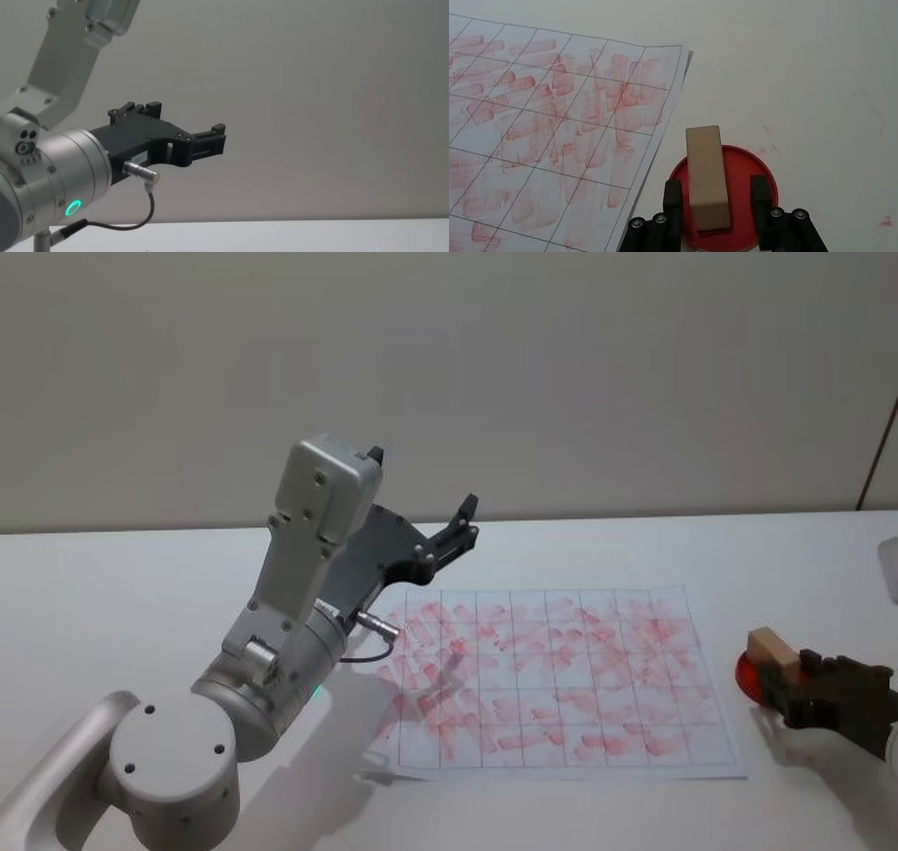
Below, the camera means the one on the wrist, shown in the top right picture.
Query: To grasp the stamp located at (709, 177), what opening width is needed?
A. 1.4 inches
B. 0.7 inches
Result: B.
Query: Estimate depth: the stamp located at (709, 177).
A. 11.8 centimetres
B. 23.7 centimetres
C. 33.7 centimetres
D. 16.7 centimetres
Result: D.
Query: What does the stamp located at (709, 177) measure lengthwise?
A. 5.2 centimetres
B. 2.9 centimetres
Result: A.
